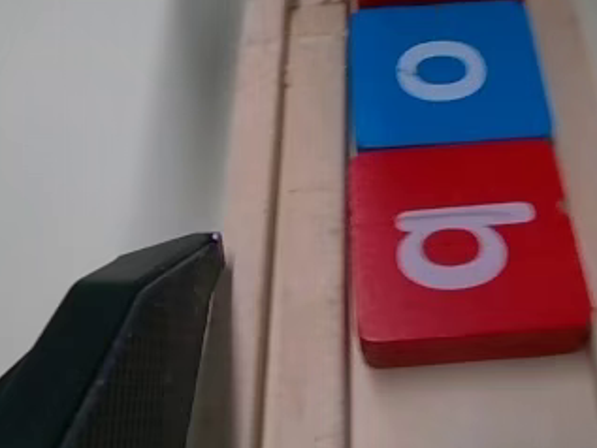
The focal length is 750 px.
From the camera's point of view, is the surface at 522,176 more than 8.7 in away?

no

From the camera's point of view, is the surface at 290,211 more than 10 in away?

no

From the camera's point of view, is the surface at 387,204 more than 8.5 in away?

no

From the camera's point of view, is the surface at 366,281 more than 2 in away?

yes

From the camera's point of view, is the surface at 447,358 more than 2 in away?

yes

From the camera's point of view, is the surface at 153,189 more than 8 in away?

no

